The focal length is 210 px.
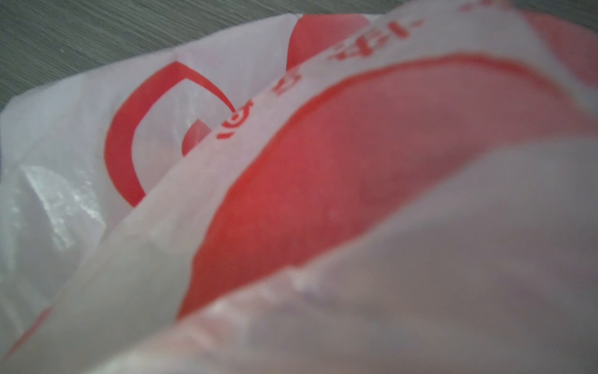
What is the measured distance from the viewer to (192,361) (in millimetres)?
67

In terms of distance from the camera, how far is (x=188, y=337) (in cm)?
7.6

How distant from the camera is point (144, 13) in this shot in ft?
0.53

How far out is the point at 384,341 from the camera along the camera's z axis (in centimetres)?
7.3

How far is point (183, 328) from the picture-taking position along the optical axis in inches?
2.88

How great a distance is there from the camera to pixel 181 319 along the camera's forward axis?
0.07 metres

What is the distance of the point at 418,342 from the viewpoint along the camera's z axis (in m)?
0.07

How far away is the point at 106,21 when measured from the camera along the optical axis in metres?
0.17
